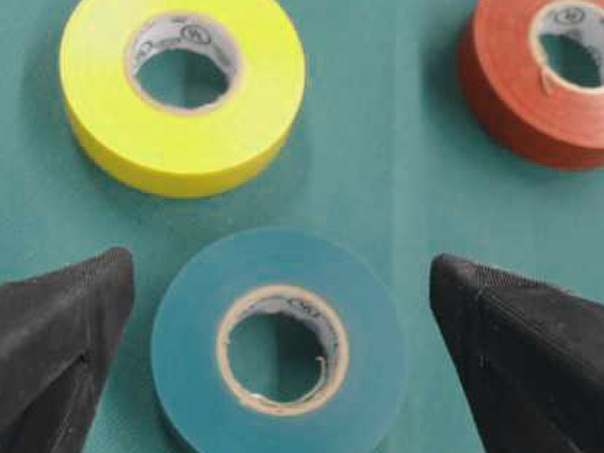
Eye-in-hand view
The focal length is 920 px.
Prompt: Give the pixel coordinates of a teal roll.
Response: [276, 352]

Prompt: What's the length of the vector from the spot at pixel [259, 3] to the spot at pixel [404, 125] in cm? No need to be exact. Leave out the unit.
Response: 6

